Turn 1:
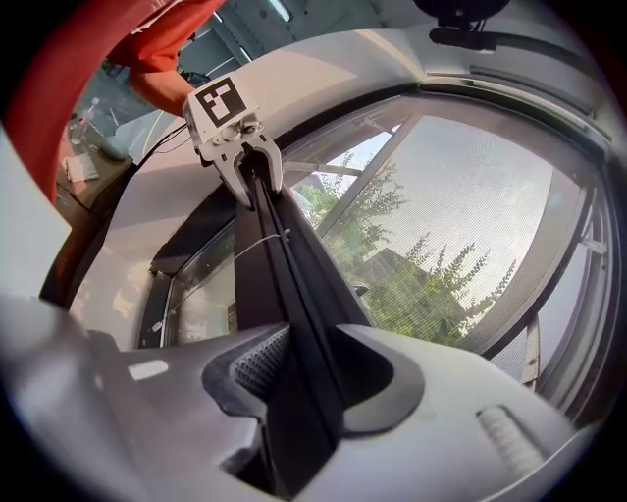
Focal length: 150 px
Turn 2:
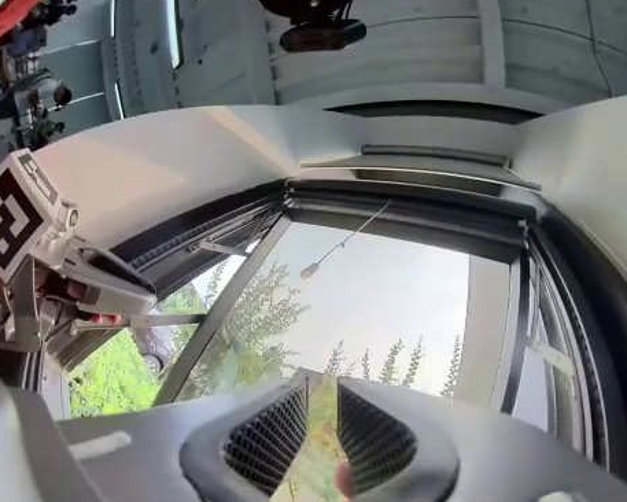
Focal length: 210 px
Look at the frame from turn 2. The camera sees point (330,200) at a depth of 23.3in.
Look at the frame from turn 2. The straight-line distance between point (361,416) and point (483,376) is 14.5in.
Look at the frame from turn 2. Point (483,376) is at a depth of 10.3in.
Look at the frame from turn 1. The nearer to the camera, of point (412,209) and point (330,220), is point (412,209).
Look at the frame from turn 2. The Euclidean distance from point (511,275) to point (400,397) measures 18.8in.
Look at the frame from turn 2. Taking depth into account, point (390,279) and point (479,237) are 8.9in apart.
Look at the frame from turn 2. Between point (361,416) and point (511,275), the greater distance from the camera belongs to point (511,275).
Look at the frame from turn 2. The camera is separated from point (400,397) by 2.7in.
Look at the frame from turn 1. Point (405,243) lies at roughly 16.2in from the camera.
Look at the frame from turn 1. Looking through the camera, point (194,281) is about 23.6in away.
